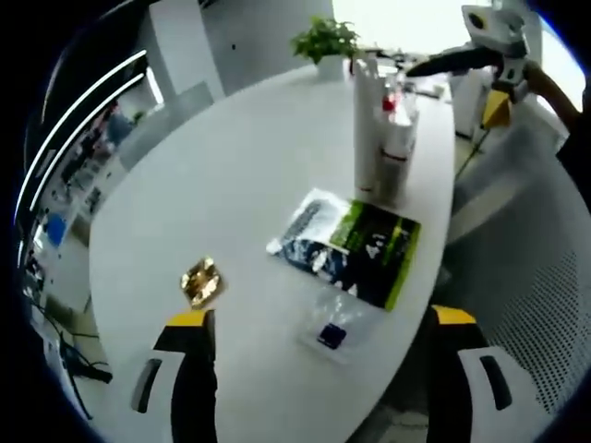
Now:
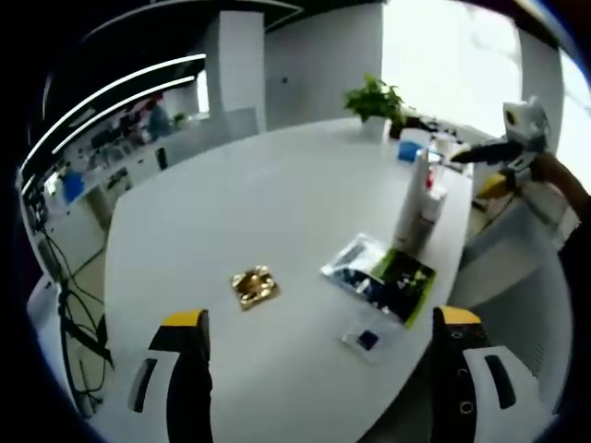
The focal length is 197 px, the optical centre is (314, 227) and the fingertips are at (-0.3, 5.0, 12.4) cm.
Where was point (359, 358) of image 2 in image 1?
[326, 361]
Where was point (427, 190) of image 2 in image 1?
[386, 114]
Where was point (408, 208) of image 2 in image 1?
[363, 142]
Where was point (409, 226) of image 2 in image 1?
[372, 169]
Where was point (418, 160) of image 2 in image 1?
[361, 75]
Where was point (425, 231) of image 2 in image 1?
[396, 172]
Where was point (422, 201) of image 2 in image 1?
[382, 130]
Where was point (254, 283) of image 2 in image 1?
[199, 280]
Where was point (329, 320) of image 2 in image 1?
[283, 315]
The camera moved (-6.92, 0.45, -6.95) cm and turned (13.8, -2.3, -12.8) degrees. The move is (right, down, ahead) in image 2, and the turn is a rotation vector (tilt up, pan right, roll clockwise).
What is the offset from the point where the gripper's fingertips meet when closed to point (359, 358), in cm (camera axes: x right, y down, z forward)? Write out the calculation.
In image 1: (326, 361)
Lens distortion: noticeable, but triangulation still works here
Corrected for the turn = (326, 361) rotated by (-13.8, 2.3, 12.8) degrees = (294, 446)
Disparity in y = 446 - 358 = 88 px
Pixels from centre = 446 - 227 = 219 px
Depth = (focal length · move down - pixels from centre · move ahead) / disparity = (197 · 0.45 - 219 · (-6.95)) / 88 = (88.65 - (-1522.05)) / 88 = 1610.7 / 88 = 18.3 cm
Right of the camera ≈ 5.1 cm
Down from the camera ≈ 14.9 cm
Offset = (right, down, depth) - fingertips = (5.1, 14.9, 18.3) - (-0.3, 5.0, 12.4) = (5.4, 9.9, 5.9) cm
If I closed now, would that point be between the fingertips? no
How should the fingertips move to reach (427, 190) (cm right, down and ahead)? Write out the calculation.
In image 1: (386, 114)
Lens distortion: too large to triangulate
Estimated depth ≈ 25.9 cm
Right of the camera ≈ 17.0 cm
Down from the camera ≈ -5.6 cm
Offset = (right, down, depth) - fingertips = (17.0, -5.6, 25.9) - (-0.3, 5.0, 12.4) = (17.3, -10.6, 13.5) cm
If I closed now, would that point be between the fingertips? no
